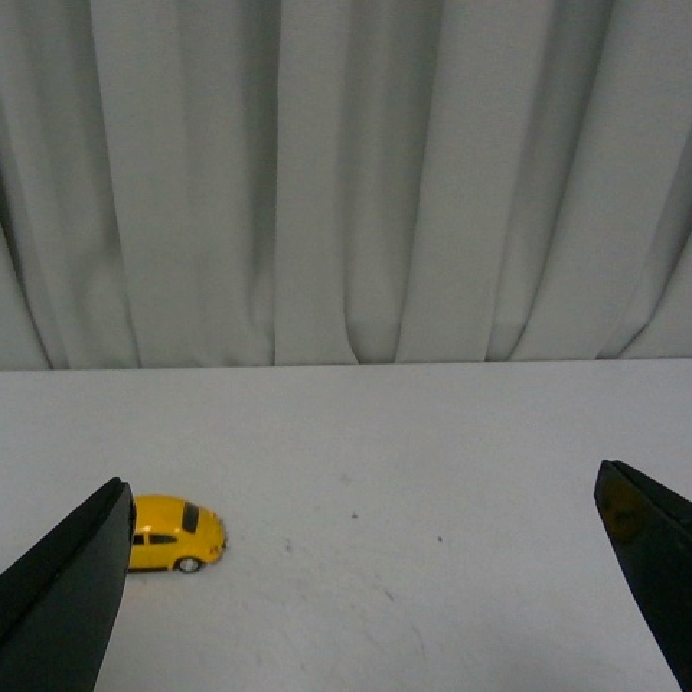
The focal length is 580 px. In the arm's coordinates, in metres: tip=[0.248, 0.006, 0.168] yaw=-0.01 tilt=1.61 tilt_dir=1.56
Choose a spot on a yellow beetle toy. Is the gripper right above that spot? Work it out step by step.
Yellow beetle toy: at (176, 534)
Spot straight below the gripper: below the picture
Gap right in the picture ≈ -0.084 m
Gap up in the picture ≈ 0.180 m
Picture right, in the arm's axes = (cos(yaw), sin(yaw)) = (cos(-0.01), sin(-0.01)) = (1.000, -0.010)
Picture up, in the arm's axes = (-sin(yaw), cos(yaw)) = (0.010, 1.000)
Move = gap right · picture right + gap up · picture up = -0.084 · (1.000, -0.010) + 0.180 · (0.010, 1.000) = (-0.082, 0.181) m
New position = tip + move = (0.248, 0.006) + (-0.082, 0.181) = (0.166, 0.187) m
Distance to move = √((-0.082)² + 0.181²) = 0.199 m
Lined up (within 0.02 m)? 0.199 ≥ 0.02, so no
